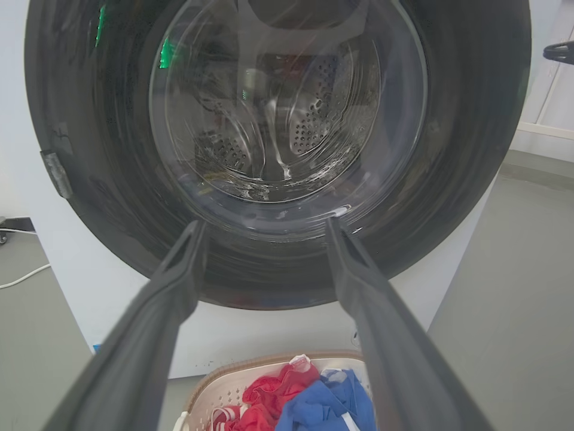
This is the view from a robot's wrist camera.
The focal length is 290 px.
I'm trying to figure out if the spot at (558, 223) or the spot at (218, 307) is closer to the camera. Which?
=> spot at (218, 307)
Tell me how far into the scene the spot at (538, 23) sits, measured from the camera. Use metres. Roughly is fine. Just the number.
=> 0.31
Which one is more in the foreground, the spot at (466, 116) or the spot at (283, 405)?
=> spot at (466, 116)
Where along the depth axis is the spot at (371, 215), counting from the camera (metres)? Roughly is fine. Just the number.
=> 0.40
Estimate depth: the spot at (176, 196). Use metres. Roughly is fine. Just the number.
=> 0.35
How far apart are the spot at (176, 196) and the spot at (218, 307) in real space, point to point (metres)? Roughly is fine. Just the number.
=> 0.20
